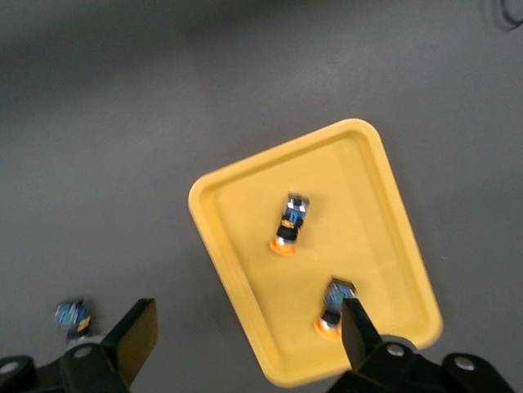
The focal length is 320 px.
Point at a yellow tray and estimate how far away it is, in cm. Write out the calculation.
Pixel: (356, 237)
Edge pixels: (228, 294), (408, 223)
Span in pixels = sqrt((408 - 228)**2 + (294 - 223)**2) = 193 px
Real span ~ 26.5 cm
Depth = focal length * real span / span in pixels = 320 * 26.5 / 193 = 43.9 cm
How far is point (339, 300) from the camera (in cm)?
43.2
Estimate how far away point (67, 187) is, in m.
0.474
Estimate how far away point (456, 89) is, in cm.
40.5
